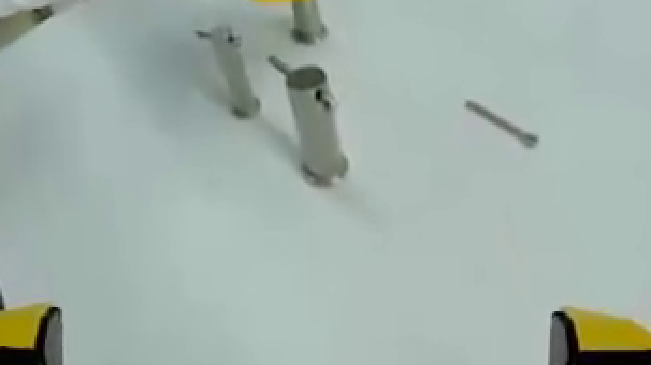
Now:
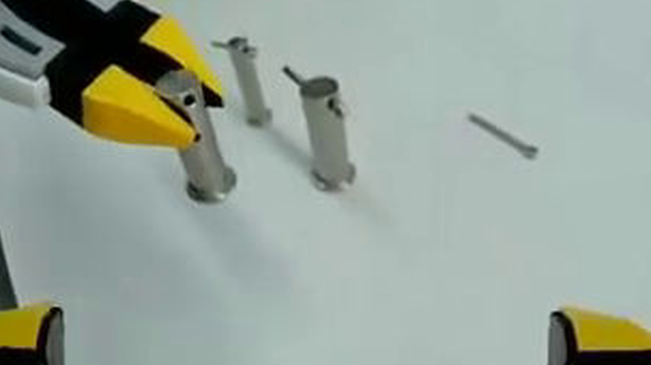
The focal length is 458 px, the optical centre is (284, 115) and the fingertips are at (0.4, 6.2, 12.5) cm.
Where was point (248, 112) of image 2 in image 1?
[234, 103]
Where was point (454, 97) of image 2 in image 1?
[450, 84]
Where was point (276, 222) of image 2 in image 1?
[267, 214]
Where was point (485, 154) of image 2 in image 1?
[482, 143]
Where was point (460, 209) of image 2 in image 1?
[457, 202]
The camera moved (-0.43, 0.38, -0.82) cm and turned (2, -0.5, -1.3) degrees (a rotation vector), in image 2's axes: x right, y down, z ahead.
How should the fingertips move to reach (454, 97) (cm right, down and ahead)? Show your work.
Match in image 1: (450, 84)
Lens distortion: small
Corrected for the turn = (450, 84) rotated by (-2, 0.5, 1.3) degrees = (455, 104)
Parallax in y = 104 - 97 = 7 px, too small to triangulate
Depth by eye ~ 29.5 cm
Right of the camera ~ 11.5 cm
Down from the camera ~ -1.2 cm
Offset = (right, down, depth) - fingertips = (11.5, -1.2, 29.5) - (0.4, 6.2, 12.5) = (11.1, -7.4, 17.0) cm
Between the fingers? no
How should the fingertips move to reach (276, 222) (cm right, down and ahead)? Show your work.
Match in image 1: (267, 214)
Lens distortion: small
Corrected for the turn = (267, 214) rotated by (-2, 0.5, 1.3) degrees = (268, 230)
Parallax in x = 268 - 276 = -8 px, too small to triangulate
Depth by eye ~ 24.5 cm
Right of the camera = (x - centre x) * depth / focal length = (276 - 284) * 24.5 / 458 = -0.4 cm
Down from the camera = (y - centre y) * depth / focal length = (222 - 115) * 24.5 / 458 = 5.7 cm
Offset = (right, down, depth) - fingertips = (-0.4, 5.7, 24.5) - (0.4, 6.2, 12.5) = (-0.8, -0.5, 12.0) cm
Between the fingers? no
